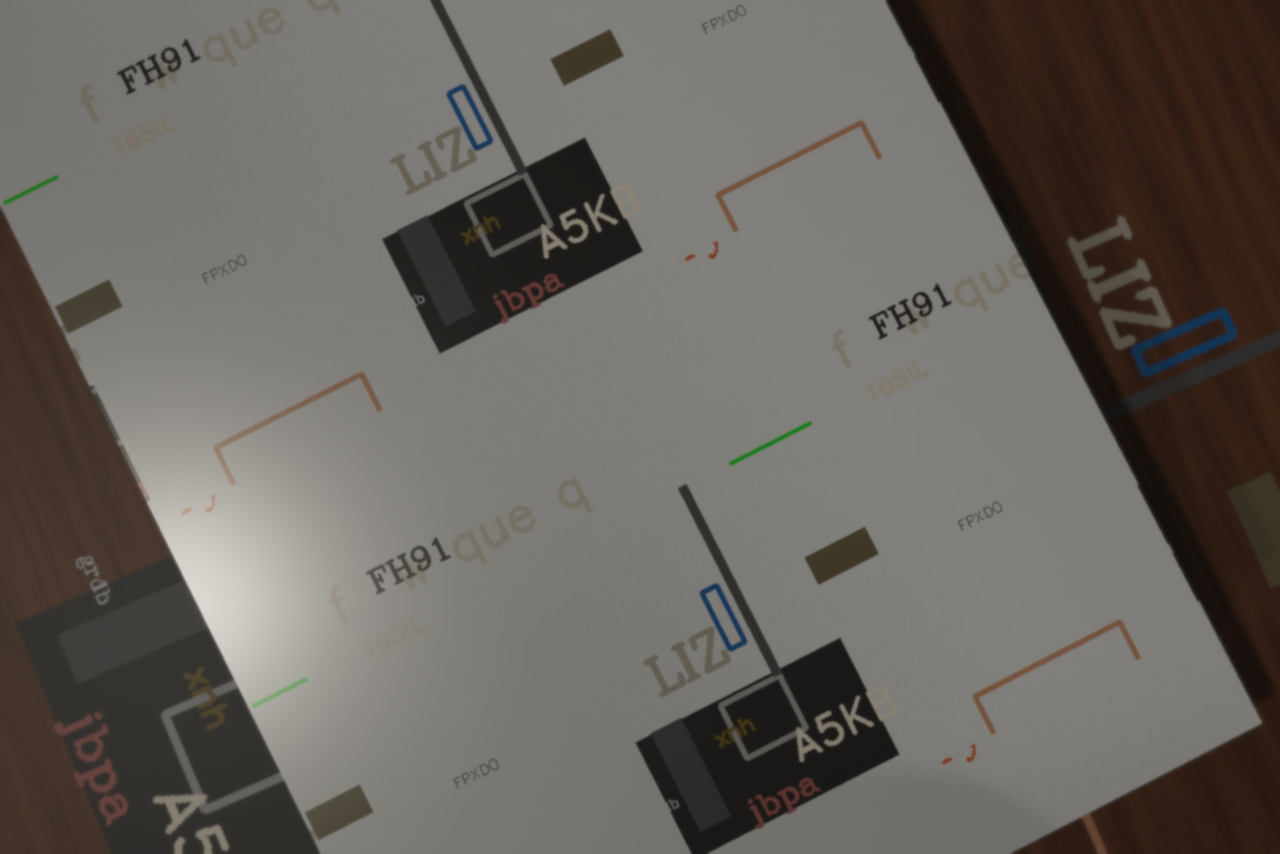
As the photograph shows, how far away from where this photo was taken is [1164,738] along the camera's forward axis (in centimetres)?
29.2

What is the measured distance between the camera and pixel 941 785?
0.291m

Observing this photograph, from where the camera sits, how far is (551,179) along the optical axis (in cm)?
29.6

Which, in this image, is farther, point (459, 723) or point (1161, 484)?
point (1161, 484)

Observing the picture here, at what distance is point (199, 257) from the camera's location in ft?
0.967

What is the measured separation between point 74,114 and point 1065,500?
19.3 centimetres

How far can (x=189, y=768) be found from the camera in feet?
1.061

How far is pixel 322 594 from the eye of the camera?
0.292m

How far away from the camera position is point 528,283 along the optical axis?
0.295m

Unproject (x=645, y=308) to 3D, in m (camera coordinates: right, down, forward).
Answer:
(0.001, -0.021, 0.295)

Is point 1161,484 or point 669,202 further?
point 1161,484

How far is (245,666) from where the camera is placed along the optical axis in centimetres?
29.1

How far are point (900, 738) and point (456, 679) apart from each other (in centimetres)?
8.0

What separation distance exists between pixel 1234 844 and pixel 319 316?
0.677 feet

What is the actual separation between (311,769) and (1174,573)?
15.9cm

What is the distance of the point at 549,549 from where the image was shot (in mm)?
293

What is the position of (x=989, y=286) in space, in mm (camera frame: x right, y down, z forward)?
(63, -25, 295)

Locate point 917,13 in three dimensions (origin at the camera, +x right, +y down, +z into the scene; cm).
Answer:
(5.6, -8.4, 33.1)

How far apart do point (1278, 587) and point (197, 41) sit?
0.769 feet

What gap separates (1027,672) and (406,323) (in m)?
0.128
